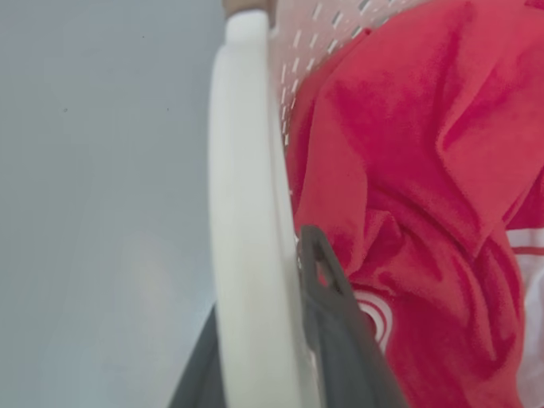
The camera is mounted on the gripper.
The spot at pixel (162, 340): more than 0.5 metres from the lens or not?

Nope.

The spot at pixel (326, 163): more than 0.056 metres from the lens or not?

Yep.

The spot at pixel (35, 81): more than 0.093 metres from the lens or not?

Yep.

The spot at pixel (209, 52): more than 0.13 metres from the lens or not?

Yep.

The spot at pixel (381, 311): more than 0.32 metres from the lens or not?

Nope.

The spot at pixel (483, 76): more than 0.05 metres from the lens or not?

Yep.

